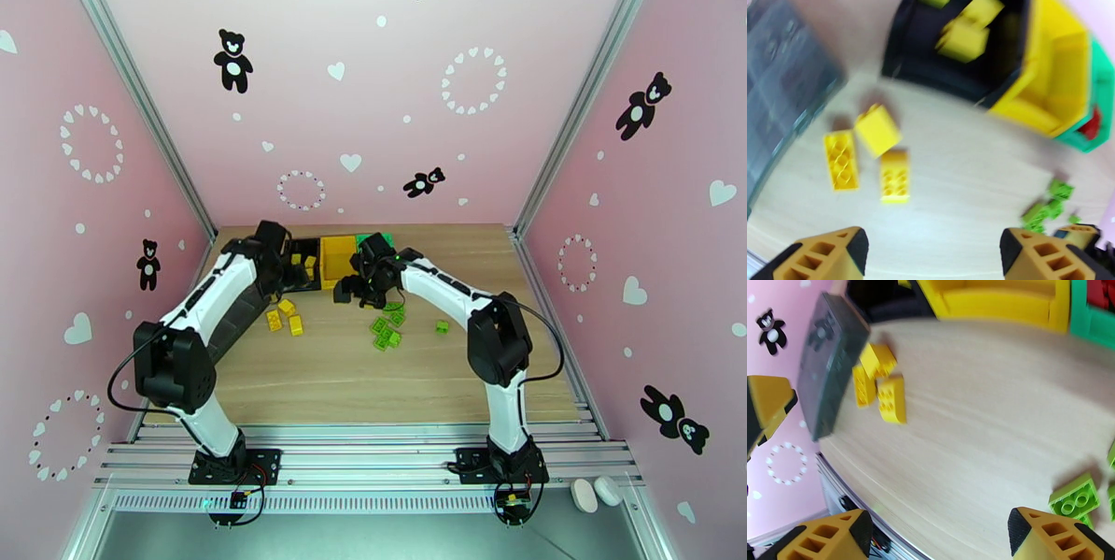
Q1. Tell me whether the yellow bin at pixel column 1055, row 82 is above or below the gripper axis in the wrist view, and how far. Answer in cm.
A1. To line the gripper up with the yellow bin at pixel column 1055, row 82 in its own frame, it must move 5.9 cm up.

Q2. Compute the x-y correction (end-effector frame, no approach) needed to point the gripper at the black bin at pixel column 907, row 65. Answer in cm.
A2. To line the gripper up with the black bin at pixel column 907, row 65, it should move 2.3 cm left and 7.2 cm up.

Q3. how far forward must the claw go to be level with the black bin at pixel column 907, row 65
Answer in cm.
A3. Moving straight along its axis, the tool tip reaches the level of the black bin at pixel column 907, row 65 after 11.7 cm.

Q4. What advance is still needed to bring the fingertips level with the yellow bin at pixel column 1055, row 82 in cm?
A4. The yellow bin at pixel column 1055, row 82 lies ahead of the gripper tips, along the gripper axis, by 19.0 cm.

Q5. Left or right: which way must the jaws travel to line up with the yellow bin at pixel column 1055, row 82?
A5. To center on the yellow bin at pixel column 1055, row 82, the arm must translate right.

